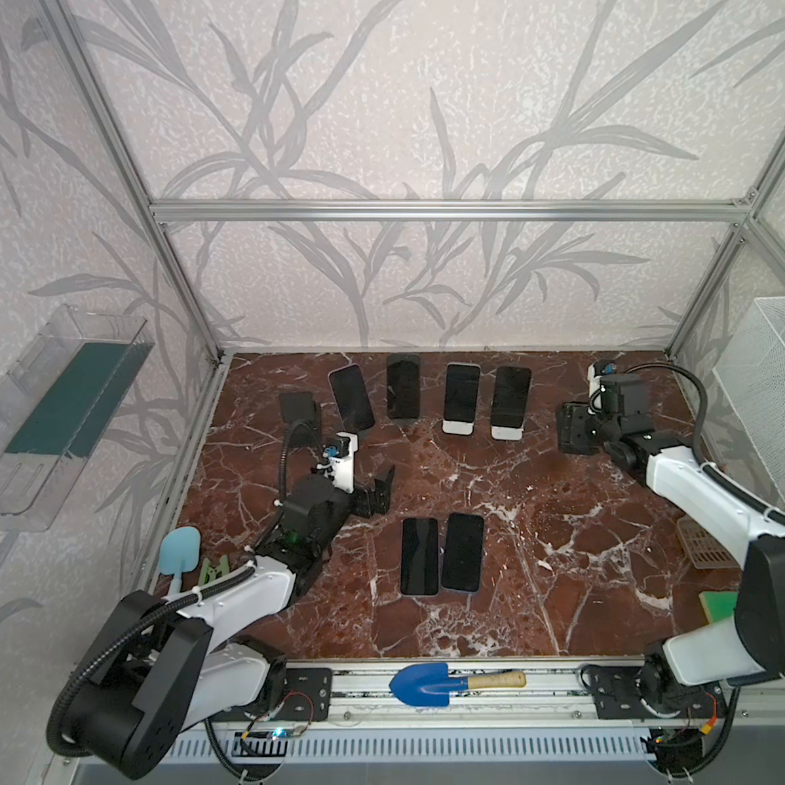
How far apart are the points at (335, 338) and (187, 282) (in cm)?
36.7
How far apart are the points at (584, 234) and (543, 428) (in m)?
0.43
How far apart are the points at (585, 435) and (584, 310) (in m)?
0.49
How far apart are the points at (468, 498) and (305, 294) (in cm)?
61.5
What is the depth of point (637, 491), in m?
1.00
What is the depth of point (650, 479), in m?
0.63
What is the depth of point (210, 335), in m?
1.23
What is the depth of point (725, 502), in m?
0.52
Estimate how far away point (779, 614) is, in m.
0.44
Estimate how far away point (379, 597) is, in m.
0.85
